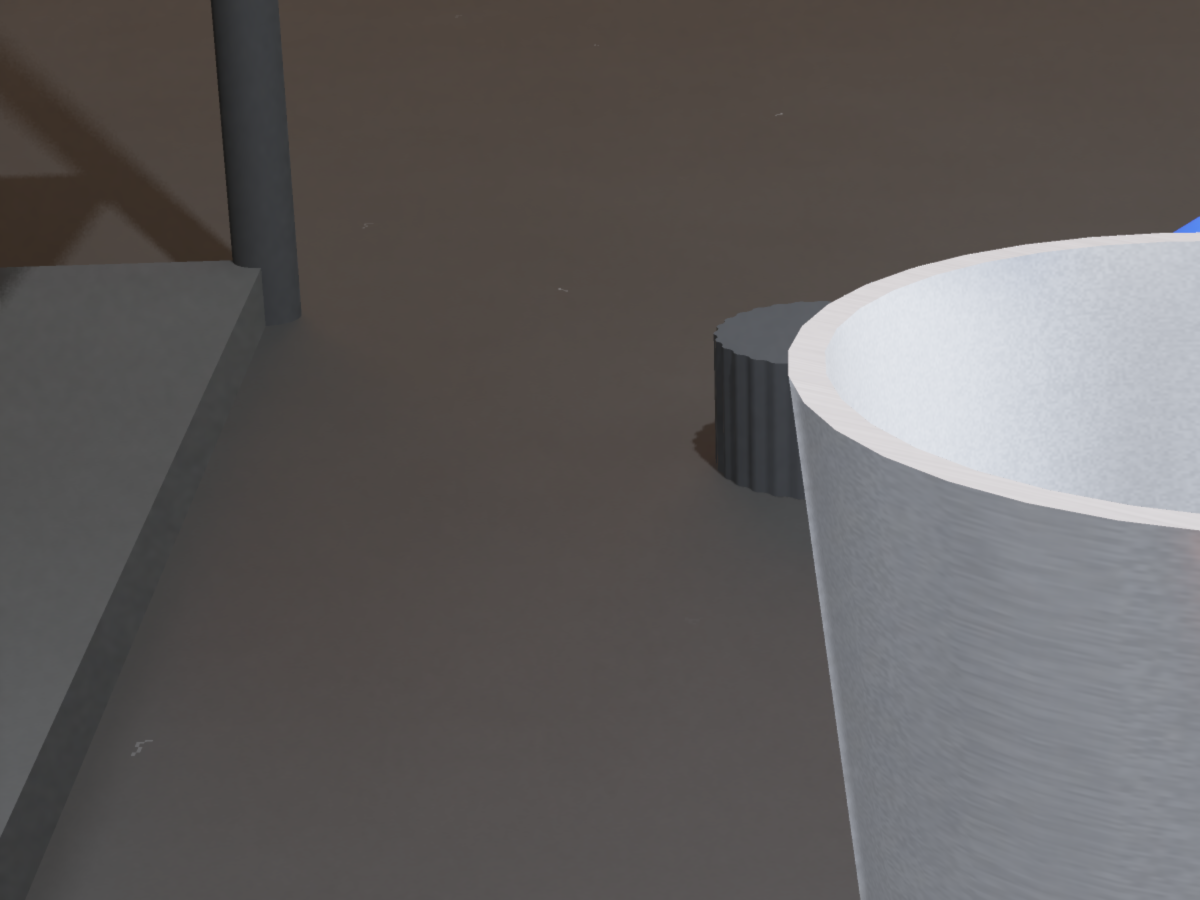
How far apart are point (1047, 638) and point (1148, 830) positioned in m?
0.016

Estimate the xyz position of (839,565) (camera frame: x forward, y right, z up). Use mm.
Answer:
(197, 19, -9)

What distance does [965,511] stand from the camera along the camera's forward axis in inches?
7.03

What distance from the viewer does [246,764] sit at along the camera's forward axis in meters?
0.347

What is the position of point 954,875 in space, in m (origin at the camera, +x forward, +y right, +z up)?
(0.195, 0.027, -0.033)

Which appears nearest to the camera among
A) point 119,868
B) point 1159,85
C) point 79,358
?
point 119,868

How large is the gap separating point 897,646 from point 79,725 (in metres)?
0.184

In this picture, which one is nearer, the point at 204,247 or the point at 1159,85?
the point at 204,247

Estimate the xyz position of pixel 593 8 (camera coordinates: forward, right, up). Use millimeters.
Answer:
(887, -2, 155)

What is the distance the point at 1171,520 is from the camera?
0.170 m

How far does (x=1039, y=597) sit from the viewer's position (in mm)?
177

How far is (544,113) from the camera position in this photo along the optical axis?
2.392ft

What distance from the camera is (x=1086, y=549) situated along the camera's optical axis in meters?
0.173

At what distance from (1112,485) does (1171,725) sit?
6.6cm

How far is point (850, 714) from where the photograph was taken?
20.4 cm

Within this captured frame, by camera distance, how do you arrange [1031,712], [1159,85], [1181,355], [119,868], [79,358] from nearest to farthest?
[1031,712] < [1181,355] < [119,868] < [79,358] < [1159,85]

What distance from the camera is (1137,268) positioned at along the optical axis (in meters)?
0.236

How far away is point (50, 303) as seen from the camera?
1.692 feet

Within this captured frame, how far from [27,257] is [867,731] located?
0.433 m

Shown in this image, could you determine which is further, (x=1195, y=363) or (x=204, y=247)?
(x=204, y=247)

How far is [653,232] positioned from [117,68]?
278mm

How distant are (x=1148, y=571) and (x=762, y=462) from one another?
26.5 centimetres
